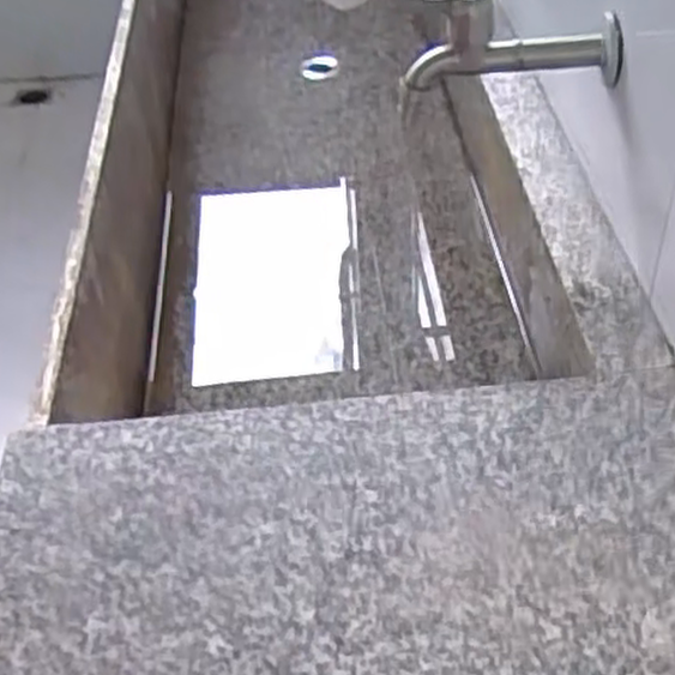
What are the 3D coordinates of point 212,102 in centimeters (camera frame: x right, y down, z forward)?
(-16.4, -31.5, 127.3)

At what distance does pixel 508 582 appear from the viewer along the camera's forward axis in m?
0.448

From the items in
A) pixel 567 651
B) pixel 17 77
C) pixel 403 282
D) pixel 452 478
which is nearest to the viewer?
pixel 567 651

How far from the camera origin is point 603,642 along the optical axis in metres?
0.420

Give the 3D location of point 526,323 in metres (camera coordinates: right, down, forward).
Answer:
(0.193, -0.014, 0.920)

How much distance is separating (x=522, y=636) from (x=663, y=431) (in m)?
0.163

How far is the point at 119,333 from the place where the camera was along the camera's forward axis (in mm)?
790

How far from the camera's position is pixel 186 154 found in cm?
125.7

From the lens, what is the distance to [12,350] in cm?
199.6

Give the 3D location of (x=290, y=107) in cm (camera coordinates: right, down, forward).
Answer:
(-6.3, -32.4, 132.6)

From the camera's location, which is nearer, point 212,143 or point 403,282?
point 403,282

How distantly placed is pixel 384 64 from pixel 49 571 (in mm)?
1060

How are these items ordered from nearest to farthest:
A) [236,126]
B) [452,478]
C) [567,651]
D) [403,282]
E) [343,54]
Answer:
[567,651] < [452,478] < [403,282] < [236,126] < [343,54]

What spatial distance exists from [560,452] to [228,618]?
0.661ft

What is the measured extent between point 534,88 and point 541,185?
15.0 cm

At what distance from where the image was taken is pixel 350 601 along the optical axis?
1.465 feet

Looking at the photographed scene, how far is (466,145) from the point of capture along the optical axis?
113.9cm

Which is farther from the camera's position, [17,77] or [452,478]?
[17,77]

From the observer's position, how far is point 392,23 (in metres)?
1.466

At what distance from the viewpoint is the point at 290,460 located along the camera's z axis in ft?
1.693

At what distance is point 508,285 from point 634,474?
0.496m

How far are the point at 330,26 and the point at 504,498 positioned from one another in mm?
1126
